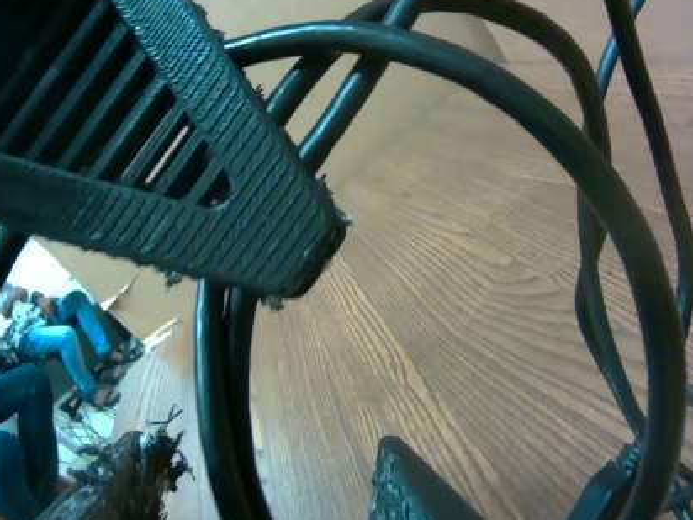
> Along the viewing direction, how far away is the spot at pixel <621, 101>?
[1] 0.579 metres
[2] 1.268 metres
1
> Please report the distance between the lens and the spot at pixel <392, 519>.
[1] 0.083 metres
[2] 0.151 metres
1
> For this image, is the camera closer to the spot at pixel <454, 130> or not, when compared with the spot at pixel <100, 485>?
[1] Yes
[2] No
2
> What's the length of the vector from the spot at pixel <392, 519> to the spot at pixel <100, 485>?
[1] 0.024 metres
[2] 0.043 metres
2
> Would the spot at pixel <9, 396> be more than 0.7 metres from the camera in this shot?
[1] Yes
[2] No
1
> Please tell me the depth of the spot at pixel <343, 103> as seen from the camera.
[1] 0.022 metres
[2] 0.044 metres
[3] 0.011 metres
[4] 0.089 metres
4
